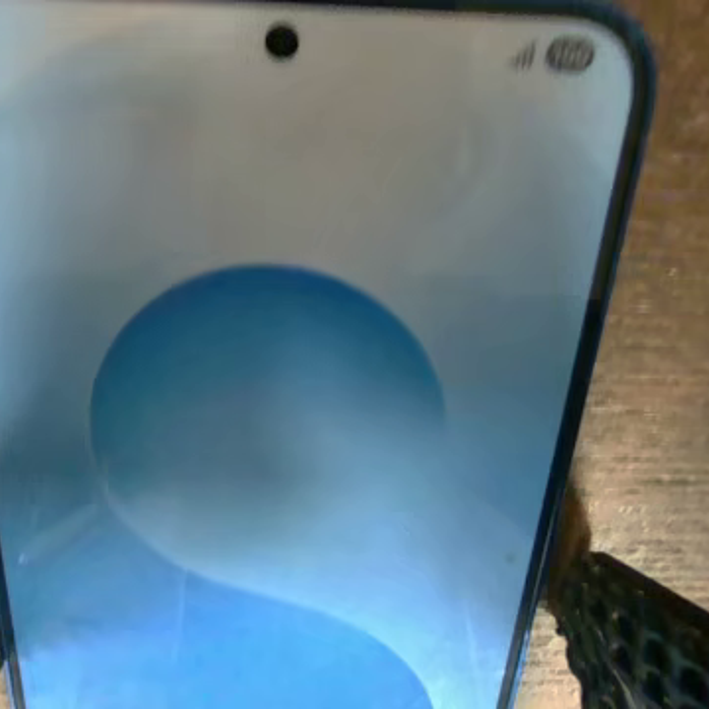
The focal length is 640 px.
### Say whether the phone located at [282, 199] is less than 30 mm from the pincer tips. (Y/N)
N.

